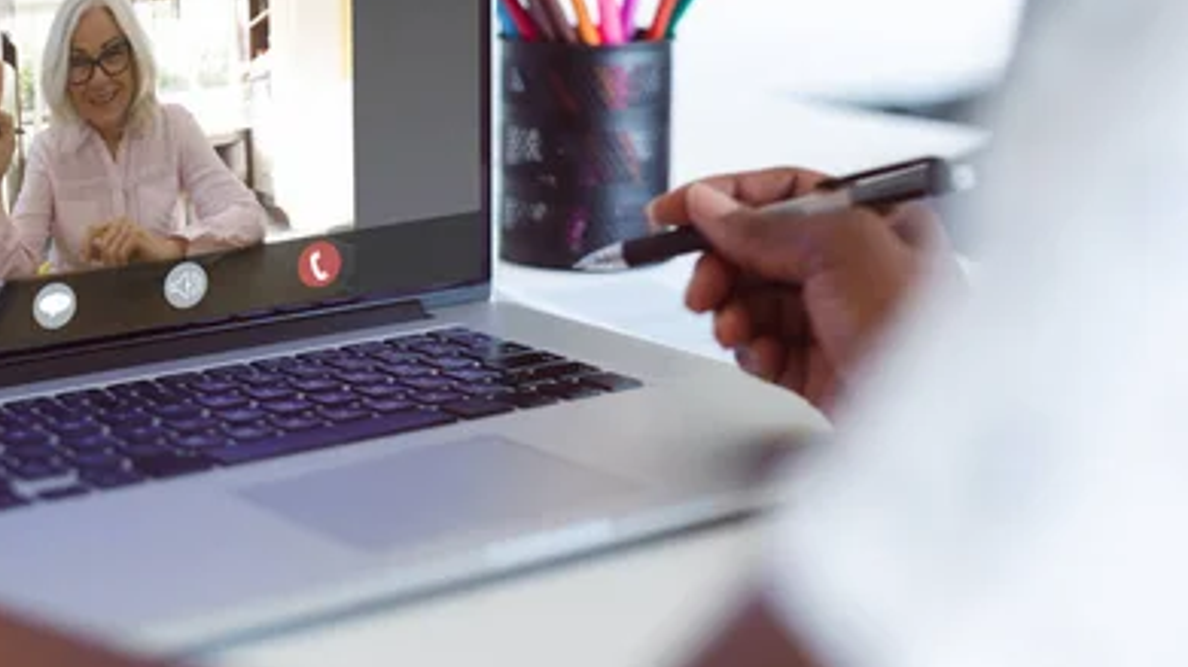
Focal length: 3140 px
Check the length of the black pen located at [802, 205].
[A] 198 millimeters
[B] 141 millimeters
=> B
For a two-finger grasp, how wide is the pen holder located at [580, 147]?
[A] 252 millimeters
[B] 71 millimeters
[C] 133 millimeters
=> B
What's the as-the-crow-flies distance from the black pen located at [802, 205] to the pen holder located at [580, 147]?
[A] 132 millimeters
[B] 193 millimeters
=> B
